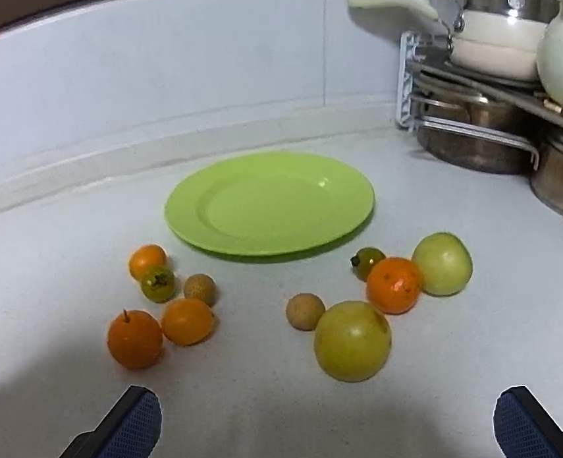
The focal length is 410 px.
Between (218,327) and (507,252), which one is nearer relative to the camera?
(218,327)

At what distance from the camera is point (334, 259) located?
1.165 feet

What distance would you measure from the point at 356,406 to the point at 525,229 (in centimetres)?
28.9

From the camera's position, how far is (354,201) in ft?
1.351

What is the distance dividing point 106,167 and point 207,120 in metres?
0.158

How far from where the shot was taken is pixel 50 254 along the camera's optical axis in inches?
15.55

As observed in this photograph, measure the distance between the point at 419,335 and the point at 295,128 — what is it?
0.408 m

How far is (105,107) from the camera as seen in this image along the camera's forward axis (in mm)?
510

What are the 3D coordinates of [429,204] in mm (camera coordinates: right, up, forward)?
(164, 29, 432)

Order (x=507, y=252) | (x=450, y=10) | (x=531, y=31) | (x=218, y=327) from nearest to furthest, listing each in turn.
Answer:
(x=218, y=327) < (x=507, y=252) < (x=531, y=31) < (x=450, y=10)

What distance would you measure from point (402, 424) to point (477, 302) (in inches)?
5.26

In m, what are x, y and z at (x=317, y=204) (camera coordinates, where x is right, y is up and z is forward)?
(0.038, 0.026, 0.429)

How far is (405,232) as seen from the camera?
1.267 feet

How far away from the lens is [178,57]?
0.510 meters

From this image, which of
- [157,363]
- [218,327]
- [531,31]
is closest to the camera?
[157,363]

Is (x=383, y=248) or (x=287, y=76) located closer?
(x=383, y=248)

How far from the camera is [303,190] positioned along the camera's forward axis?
45.8 cm

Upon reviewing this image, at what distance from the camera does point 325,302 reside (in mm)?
309

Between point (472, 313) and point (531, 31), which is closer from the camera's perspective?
point (472, 313)

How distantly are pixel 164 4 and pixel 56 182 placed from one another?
285mm

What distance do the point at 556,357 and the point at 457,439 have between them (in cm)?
11.0

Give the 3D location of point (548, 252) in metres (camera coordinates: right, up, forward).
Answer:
(0.268, -0.019, 0.345)

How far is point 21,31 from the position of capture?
414mm
